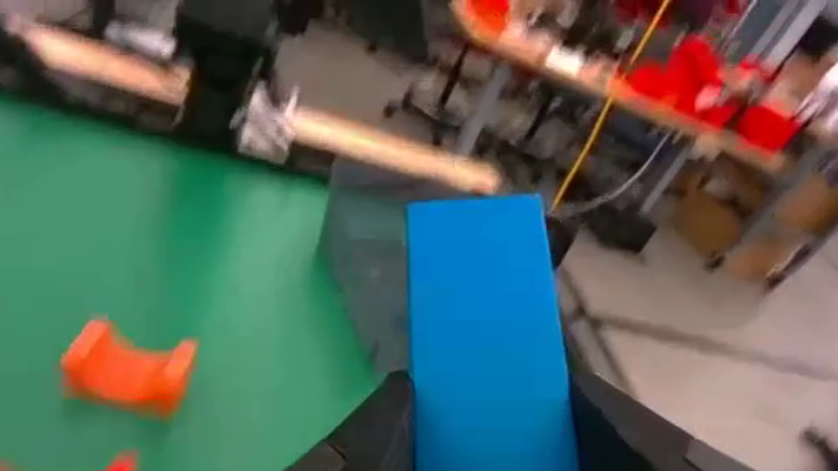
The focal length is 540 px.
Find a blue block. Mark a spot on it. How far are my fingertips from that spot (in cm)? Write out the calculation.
Where the fingertips would meet: pixel (483, 395), depth: about 10.9 cm
Blue block: pixel (492, 415), depth: about 10.4 cm
Ahead = object depth - fingertip depth = 10.4 - 10.9 = -0.5 cm
Right of the fingertips: about 0.1 cm
Down from the fingertips: about 0.3 cm
Straight-line distance = sqrt(ahead^2 + right^2 + down^2) = sqrt((-0.5)^2 + 0.1^2 + 0.3^2) = 0.6 cm
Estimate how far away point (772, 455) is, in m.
2.117
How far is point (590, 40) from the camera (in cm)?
250.7
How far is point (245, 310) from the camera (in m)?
0.408
